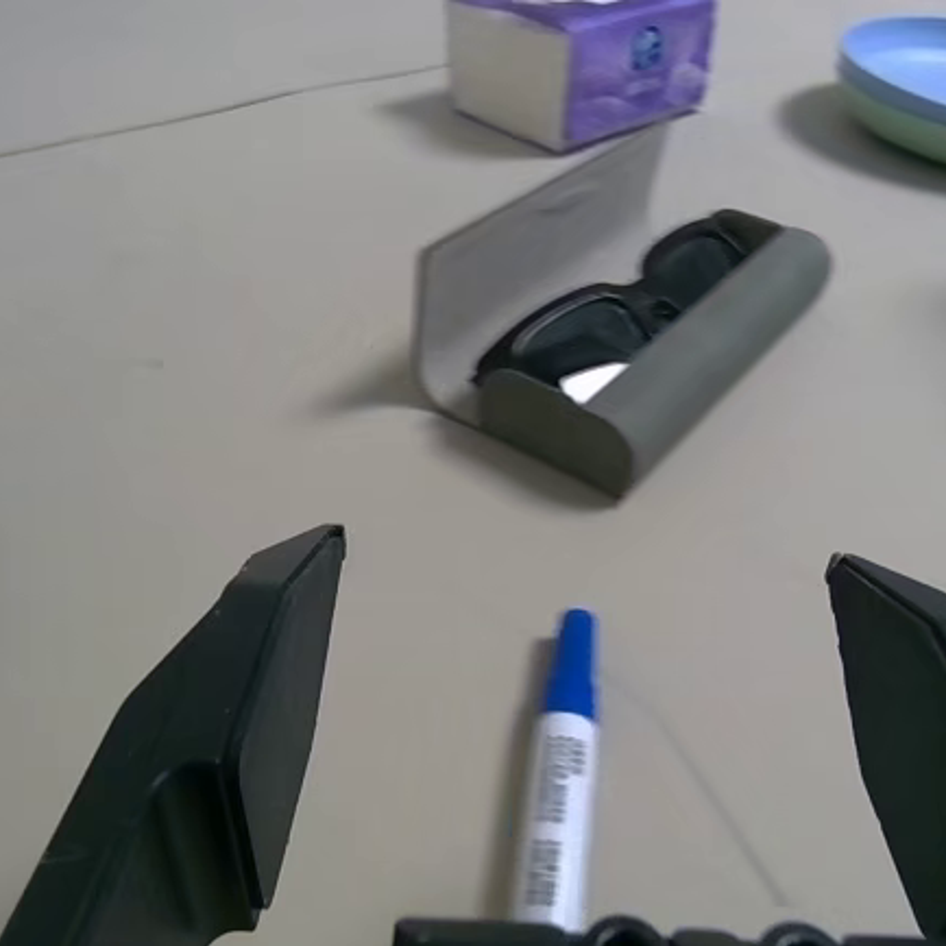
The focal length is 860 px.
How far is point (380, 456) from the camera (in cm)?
27.7
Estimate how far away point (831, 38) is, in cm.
62.0
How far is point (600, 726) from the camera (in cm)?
21.2
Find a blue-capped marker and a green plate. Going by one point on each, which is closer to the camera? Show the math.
Blue-capped marker: at (552, 859), depth ≈ 17.6 cm
Green plate: at (944, 142), depth ≈ 44.1 cm
Depths: 17.6 < 44.1
Answer: blue-capped marker
